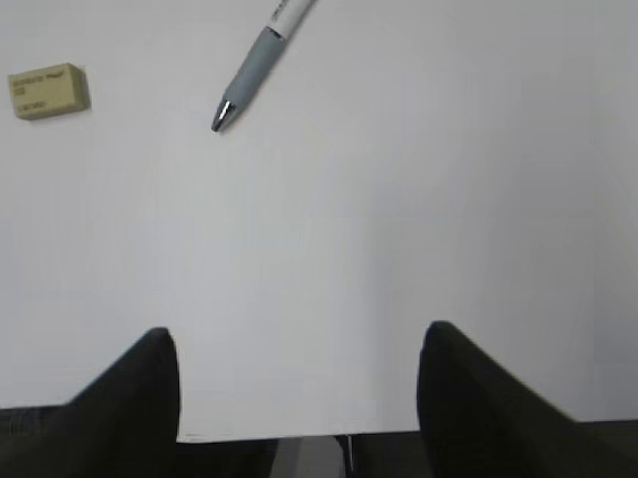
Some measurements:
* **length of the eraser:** 0.03 metres
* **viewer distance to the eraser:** 0.27 metres
